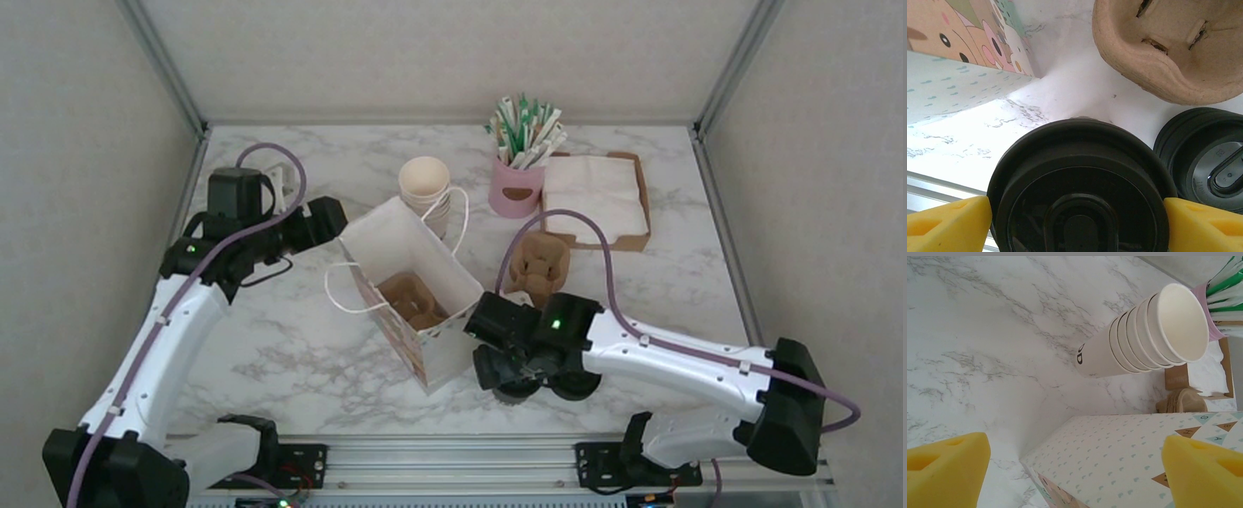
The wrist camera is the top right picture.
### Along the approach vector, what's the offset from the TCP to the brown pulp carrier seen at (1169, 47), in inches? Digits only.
3.3

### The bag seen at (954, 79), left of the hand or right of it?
left

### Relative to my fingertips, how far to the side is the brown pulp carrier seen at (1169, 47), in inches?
right by 2.5

